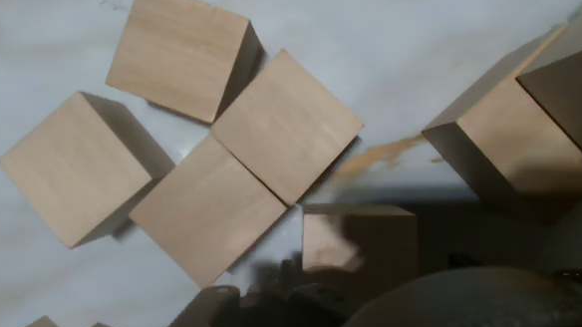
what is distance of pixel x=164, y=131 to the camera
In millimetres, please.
~243 mm

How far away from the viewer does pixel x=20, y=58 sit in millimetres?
~246 mm

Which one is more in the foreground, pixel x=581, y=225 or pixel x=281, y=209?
Pixel x=281, y=209

